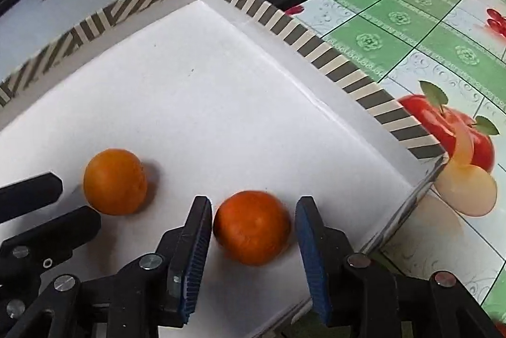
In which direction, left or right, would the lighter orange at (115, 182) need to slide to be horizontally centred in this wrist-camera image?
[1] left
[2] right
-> 2
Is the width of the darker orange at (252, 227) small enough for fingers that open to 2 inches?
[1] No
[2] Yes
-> 2
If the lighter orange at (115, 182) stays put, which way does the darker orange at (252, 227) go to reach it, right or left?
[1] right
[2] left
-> 2
